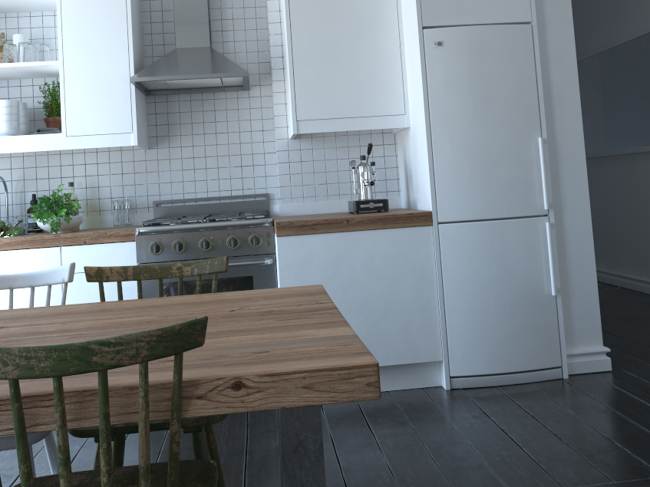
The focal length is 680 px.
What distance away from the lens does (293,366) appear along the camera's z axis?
4.04ft

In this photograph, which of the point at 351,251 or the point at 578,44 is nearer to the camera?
the point at 351,251

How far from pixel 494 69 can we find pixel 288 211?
144 centimetres

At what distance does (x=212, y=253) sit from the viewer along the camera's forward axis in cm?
348

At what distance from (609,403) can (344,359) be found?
2.29m

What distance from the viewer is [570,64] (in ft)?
11.4

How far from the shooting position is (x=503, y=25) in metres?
3.34

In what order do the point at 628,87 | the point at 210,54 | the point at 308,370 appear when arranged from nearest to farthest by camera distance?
the point at 308,370, the point at 210,54, the point at 628,87

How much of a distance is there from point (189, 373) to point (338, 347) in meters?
0.30

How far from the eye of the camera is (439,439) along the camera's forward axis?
2840 mm

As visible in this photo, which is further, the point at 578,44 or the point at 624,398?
the point at 578,44

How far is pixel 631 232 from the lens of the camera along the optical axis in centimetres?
577

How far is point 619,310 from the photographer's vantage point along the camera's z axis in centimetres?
505

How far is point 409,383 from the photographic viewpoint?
352 centimetres

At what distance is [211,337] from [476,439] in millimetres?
1622

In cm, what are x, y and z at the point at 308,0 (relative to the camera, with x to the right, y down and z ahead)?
(-9, -133, 356)

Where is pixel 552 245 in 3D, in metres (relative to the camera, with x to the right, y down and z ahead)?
(1.13, 0.00, 3.42)

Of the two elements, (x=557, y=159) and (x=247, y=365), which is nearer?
(x=247, y=365)

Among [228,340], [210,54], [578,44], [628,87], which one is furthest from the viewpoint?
[578,44]

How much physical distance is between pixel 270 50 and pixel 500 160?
1.52 meters

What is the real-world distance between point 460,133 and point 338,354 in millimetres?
2291

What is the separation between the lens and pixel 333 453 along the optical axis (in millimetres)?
2764

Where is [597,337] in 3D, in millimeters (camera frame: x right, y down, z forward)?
(1400, 476, 3603)
